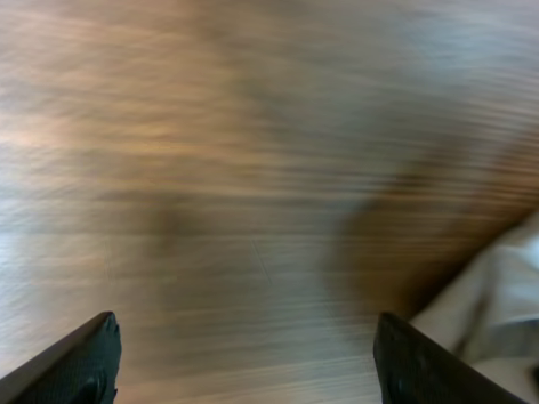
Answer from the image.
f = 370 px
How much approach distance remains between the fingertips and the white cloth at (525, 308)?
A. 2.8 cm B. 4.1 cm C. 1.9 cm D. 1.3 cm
B
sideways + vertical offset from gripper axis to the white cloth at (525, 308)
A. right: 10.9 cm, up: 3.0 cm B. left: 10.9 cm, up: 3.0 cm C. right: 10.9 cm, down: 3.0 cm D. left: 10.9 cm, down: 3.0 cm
C
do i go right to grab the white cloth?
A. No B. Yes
B
